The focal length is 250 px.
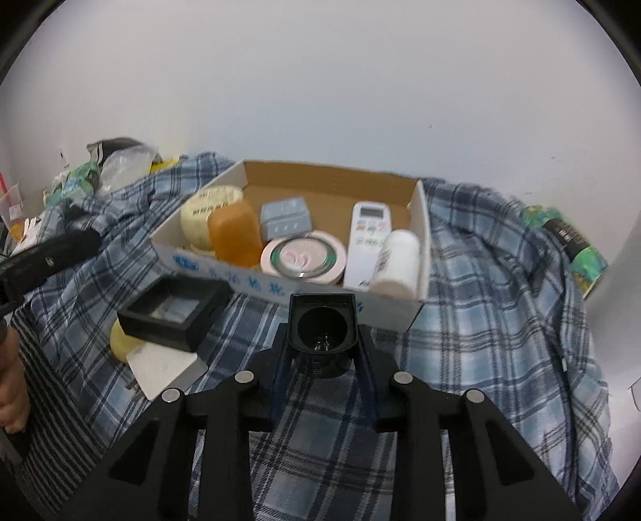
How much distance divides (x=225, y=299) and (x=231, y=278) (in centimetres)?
1.8

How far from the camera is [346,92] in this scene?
0.293 metres

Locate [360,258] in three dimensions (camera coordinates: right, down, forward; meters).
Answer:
(0.034, -0.008, 0.205)

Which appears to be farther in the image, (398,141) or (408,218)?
(398,141)

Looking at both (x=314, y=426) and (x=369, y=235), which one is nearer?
(x=314, y=426)

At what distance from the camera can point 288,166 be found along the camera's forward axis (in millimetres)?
299

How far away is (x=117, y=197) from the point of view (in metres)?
0.298

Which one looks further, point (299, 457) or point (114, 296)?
point (114, 296)

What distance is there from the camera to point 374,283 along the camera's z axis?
0.153 m

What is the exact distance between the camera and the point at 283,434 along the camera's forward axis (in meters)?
0.122

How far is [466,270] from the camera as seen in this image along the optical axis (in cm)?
20.6

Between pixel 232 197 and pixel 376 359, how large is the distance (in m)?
0.196

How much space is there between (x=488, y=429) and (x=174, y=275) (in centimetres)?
26.2

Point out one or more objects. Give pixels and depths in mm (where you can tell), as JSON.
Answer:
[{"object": "white flat block", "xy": [166, 367], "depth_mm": 129}, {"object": "pink round compact", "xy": [303, 255], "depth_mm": 204}, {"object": "cardboard box", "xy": [281, 287], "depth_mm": 169}, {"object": "white bottle", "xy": [397, 261], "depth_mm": 158}, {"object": "green packet", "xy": [569, 237]}, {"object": "grey-blue box", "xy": [285, 219], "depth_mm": 216}]

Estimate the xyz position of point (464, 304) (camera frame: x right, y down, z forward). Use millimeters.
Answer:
(125, 31, 185)

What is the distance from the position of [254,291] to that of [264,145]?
30.3 cm

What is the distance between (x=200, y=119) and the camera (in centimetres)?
35.8

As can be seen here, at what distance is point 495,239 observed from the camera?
0.710 ft
